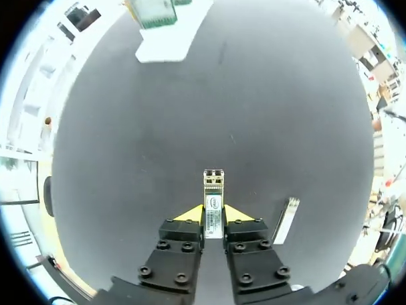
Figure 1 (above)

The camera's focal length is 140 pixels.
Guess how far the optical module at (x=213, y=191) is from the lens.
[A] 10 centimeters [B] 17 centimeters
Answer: A
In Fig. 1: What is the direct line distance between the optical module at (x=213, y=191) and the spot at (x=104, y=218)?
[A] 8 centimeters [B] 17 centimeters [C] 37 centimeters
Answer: B
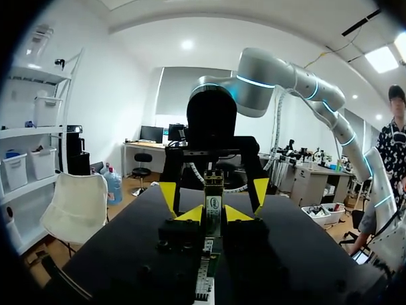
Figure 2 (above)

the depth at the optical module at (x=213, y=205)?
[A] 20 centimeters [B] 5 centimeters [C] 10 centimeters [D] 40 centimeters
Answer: C
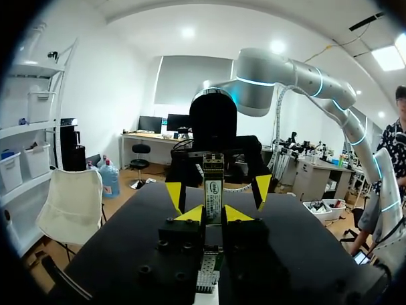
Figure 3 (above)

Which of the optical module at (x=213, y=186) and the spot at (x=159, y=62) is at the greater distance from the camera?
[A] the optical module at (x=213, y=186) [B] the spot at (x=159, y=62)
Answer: B
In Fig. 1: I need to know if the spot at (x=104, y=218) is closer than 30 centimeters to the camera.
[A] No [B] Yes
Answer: B
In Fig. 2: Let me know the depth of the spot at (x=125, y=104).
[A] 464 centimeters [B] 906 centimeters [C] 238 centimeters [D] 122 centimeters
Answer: C
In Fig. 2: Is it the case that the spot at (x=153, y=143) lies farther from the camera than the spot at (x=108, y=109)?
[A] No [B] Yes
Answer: B
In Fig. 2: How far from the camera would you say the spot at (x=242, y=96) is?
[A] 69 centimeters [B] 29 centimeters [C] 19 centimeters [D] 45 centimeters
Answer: B
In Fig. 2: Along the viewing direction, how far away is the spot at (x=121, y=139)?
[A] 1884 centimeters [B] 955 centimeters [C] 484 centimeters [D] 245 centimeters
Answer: D
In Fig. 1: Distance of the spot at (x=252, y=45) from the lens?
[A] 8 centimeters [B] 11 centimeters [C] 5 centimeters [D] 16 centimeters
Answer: D
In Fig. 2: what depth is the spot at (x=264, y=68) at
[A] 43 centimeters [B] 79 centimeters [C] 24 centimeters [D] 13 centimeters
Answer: C
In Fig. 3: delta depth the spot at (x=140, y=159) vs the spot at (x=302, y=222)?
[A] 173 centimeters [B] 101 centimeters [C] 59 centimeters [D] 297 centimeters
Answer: A
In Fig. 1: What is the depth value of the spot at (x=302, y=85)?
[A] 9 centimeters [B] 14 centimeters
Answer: B
